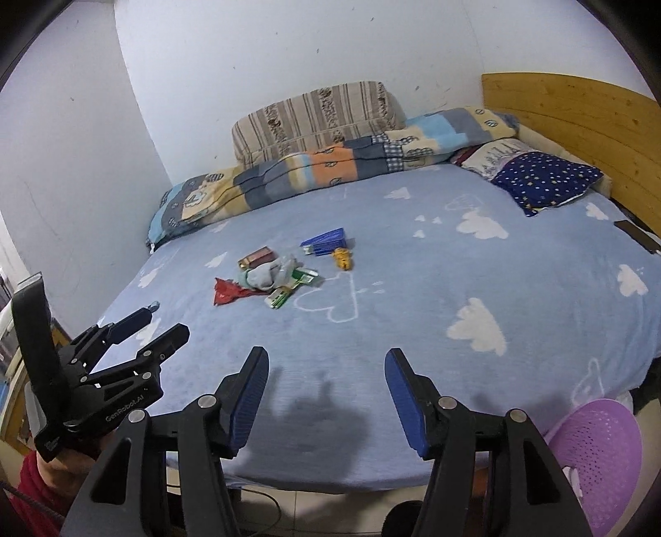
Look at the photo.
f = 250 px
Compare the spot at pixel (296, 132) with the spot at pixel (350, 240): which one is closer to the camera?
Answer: The spot at pixel (350, 240) is nearer the lens.
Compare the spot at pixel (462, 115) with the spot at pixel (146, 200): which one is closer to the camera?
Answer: The spot at pixel (462, 115) is nearer the lens.
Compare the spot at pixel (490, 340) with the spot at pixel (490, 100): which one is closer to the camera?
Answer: The spot at pixel (490, 340) is nearer the lens.
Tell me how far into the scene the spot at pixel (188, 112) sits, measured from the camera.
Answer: Roughly 40.5 inches.
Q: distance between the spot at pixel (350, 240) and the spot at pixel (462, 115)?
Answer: 30.3 inches or so.
